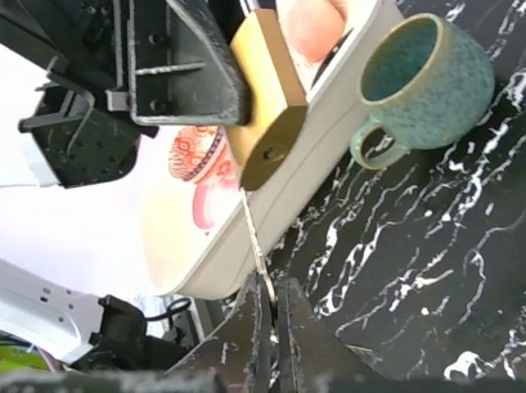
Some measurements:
Operator: In the OpenGL convention, where the camera looks down the negative z axis, which object has the more negative z value, the teal mug or the padlock?
Robot: The teal mug
Operator: Suppose the image were accidentally flipped left-to-right. On which side of centre would the teal mug then be, right or left?
Robot: Left
Operator: A crop window is centered on the padlock. To re-center it on the teal mug, which way should it slide, right or left?
Robot: Right
Operator: Subtracting the camera distance of the teal mug from that of the padlock, is the result positive or negative?
Robot: Negative
